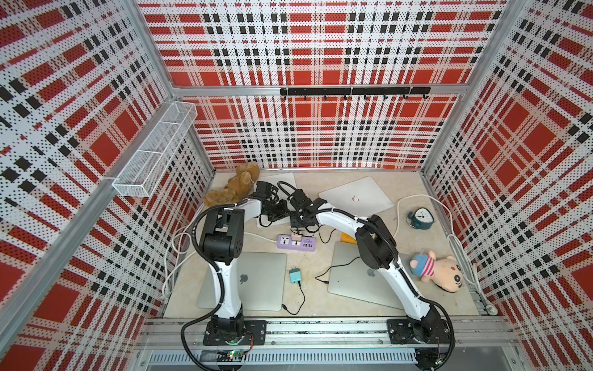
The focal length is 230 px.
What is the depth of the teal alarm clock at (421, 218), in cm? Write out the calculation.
Edges: (411, 224), (431, 213)
Actual size ≈ 10.0 cm
Size in pixels = √((431 − 411)² + (224 − 213)²) = 23 px
Distance = focal length × actual size / size in pixels = 230 × 10.0 / 23 = 100.0 cm
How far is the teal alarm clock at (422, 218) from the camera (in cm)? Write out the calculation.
Edges: (416, 209), (427, 228)
Actual size ≈ 9.6 cm
Size in pixels = √((427 − 416)² + (228 − 209)²) = 22 px
Distance = focal length × actual size / size in pixels = 230 × 9.6 / 22 = 100.4 cm
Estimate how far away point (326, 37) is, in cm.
78.3
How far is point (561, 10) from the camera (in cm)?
60.0
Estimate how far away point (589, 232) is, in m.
0.55
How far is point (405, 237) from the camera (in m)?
0.99
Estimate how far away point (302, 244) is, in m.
0.93
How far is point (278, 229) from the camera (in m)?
1.00
